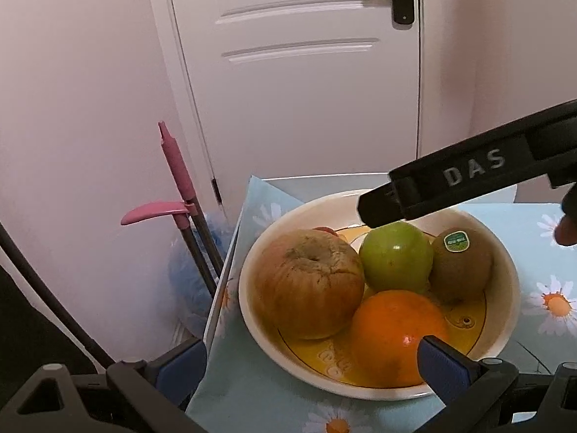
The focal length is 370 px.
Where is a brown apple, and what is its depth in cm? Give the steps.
Position in the image: (309, 283)
Endpoints: (254, 286), (364, 282)
Size in the image = sqrt((364 - 254)^2 + (286 - 282)^2) = 110 px
Actual size ≈ 6.8 cm
Distance = focal length * actual size / size in the image = 370 * 6.8 / 110 = 22.9 cm
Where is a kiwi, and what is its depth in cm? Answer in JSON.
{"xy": [462, 252], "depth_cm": 24.6}
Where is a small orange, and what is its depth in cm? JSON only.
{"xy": [389, 327], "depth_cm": 19.4}
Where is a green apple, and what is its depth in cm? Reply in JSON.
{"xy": [396, 254], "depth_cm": 23.7}
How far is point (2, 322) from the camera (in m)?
0.307
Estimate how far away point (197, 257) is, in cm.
55.6
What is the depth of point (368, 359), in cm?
19.4
